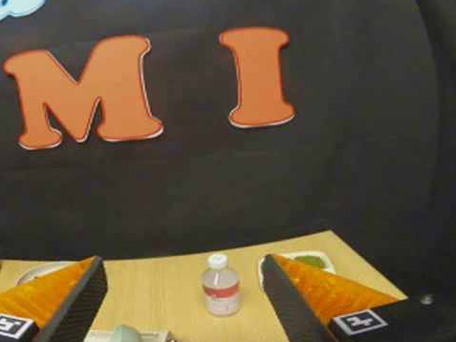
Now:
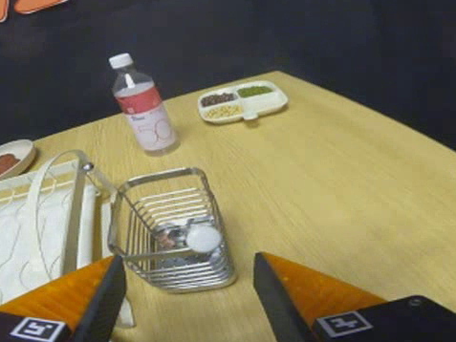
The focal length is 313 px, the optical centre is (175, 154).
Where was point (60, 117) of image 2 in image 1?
[121, 242]
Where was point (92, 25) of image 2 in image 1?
[171, 166]
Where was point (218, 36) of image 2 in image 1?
[289, 194]
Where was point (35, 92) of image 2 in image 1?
[102, 216]
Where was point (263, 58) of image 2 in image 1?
[321, 220]
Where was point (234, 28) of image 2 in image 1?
[306, 188]
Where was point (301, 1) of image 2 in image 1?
[372, 164]
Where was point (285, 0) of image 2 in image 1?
[358, 163]
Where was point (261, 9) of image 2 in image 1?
[335, 171]
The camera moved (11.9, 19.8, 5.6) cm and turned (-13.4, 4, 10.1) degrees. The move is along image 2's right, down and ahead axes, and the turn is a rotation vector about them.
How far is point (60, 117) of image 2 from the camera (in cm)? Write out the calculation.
In image 1: (121, 242)
Lens distortion: too large to triangulate
Depth by eye ≈ 70.5 cm
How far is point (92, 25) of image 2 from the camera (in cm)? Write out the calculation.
In image 1: (171, 166)
Lens distortion: too large to triangulate
Depth by eye ≈ 59.7 cm
